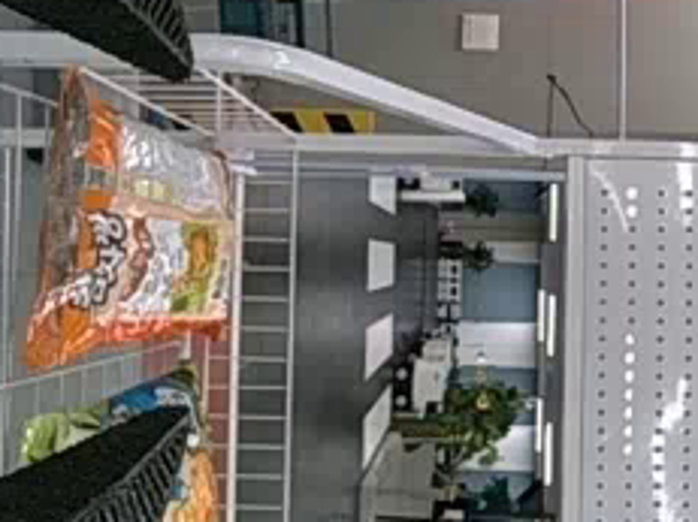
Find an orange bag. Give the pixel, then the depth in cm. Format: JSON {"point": [134, 230], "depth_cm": 43.4}
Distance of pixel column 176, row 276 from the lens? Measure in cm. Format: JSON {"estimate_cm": 47.9}
